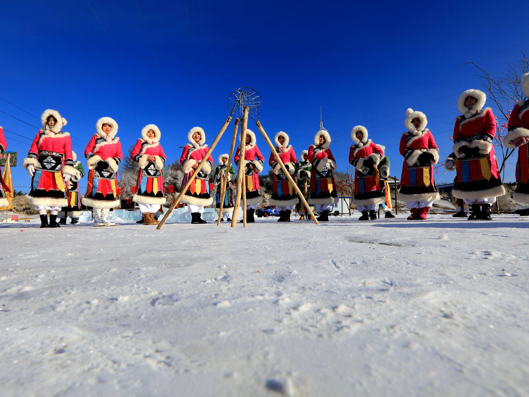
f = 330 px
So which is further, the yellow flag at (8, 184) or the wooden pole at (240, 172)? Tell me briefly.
It's the yellow flag.
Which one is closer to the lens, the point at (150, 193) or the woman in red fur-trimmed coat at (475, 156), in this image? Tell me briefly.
The nearer one is the woman in red fur-trimmed coat at (475, 156).
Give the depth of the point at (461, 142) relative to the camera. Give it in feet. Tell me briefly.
Maybe 14.9 ft.
